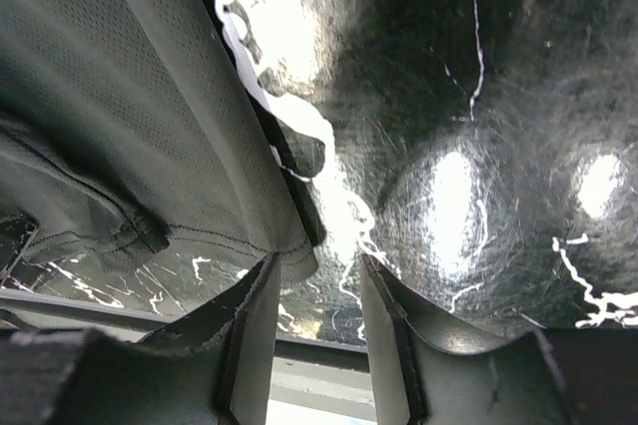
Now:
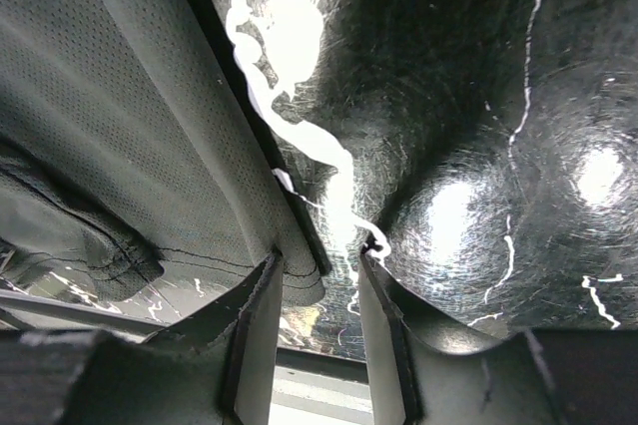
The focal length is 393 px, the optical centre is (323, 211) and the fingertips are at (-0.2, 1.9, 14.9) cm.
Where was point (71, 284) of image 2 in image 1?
[75, 279]
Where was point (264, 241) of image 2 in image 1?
[259, 215]
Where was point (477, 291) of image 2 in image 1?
[458, 261]
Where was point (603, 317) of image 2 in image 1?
[576, 282]
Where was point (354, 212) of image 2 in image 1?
[338, 183]
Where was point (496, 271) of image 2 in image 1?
[473, 238]
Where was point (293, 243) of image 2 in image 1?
[285, 218]
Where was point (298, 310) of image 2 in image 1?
[293, 292]
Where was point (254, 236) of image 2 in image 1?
[250, 209]
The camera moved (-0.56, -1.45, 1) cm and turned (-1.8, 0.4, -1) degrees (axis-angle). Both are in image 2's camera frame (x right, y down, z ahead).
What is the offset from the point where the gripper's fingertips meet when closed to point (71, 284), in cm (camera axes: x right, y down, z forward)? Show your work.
Match in image 1: (75, 279)
Lens distortion: small
Corrected for the turn = (75, 279) rotated by (1.8, -0.4, 1) degrees = (71, 262)
Shift in y = 262 - 284 = -22 px
Pixels from centre = 262 - 211 = 51 px
Depth = (focal length * move down - pixels from centre * move ahead) / shift = (393 * (-1.45) - 51 * 1) / (-22) = (-569.85 - 51) / (-22) = -620.85 / (-22) = 28.2 cm
Right of the camera ~ -18.4 cm
Down from the camera ~ 5.3 cm
Offset = (right, down, depth) - fingertips = (-18.4, 5.3, 28.2) - (-0.2, 1.9, 14.9) = (-18.2, 3.4, 13.3) cm
Would the fingertips close on that exact spot? no
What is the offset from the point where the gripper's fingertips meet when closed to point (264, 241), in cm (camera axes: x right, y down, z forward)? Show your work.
Match in image 1: (259, 215)
Lens distortion: small
Corrected for the turn = (259, 215) rotated by (1.8, -0.4, 1) degrees = (256, 202)
Shift in y = 202 - 241 = -39 px
Pixels from centre = 202 - 211 = -9 px
Depth = (focal length * move down - pixels from centre * move ahead) / shift = (393 * (-1.45) - (-9) * 1) / (-39) = (-569.85 - (-9)) / (-39) = -560.85 / (-39) = 14.4 cm
Right of the camera = (x - centre x) * depth / focal length = (264 - 323) * 14.4 / 393 = -2.2 cm
Down from the camera = (y - centre y) * depth / focal length = (241 - 211) * 14.4 / 393 = 1.1 cm
Offset = (right, down, depth) - fingertips = (-2.2, 1.1, 14.4) - (-0.2, 1.9, 14.9) = (-2.0, -0.8, -0.5) cm
Would the fingertips close on that exact spot? yes
